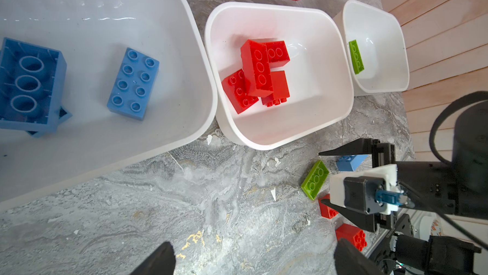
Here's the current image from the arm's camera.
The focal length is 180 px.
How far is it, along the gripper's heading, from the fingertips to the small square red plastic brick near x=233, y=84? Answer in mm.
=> 187 mm
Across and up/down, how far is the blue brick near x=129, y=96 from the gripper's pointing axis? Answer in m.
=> 0.127 m to the left, 0.044 m up
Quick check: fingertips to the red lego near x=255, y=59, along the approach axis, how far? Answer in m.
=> 0.196 m
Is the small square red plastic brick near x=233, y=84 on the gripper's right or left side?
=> left
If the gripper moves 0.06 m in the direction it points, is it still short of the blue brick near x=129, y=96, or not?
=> yes
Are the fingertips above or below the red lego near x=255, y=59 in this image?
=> below
